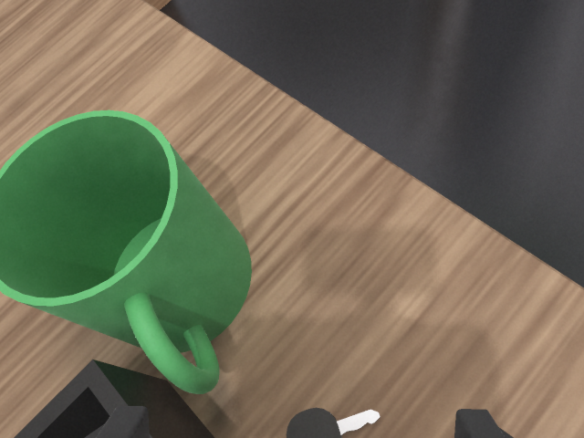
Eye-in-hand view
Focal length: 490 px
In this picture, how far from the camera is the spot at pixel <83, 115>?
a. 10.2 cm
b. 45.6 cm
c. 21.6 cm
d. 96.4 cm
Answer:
c.
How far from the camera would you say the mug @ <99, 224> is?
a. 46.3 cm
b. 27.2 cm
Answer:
b.
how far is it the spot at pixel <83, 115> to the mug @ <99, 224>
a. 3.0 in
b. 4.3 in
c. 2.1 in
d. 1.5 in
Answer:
a.
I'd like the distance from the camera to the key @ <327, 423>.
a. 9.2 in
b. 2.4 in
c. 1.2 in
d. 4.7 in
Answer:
a.
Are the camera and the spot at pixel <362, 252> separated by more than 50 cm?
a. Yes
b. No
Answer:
b.
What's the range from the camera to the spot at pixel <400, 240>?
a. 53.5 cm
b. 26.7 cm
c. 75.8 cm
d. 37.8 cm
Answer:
b.
